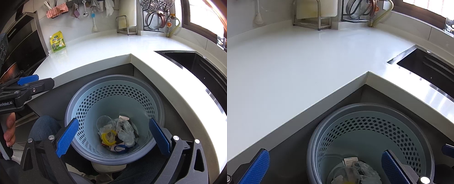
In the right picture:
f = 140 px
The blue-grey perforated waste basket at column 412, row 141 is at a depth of 29.8cm.
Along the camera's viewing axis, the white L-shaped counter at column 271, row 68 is 30.3cm out.
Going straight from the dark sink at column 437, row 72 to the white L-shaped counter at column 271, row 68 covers 72.2cm.
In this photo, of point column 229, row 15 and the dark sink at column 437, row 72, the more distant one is the dark sink at column 437, row 72.
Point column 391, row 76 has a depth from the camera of 32.2cm.
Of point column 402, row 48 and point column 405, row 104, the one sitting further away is point column 402, row 48.
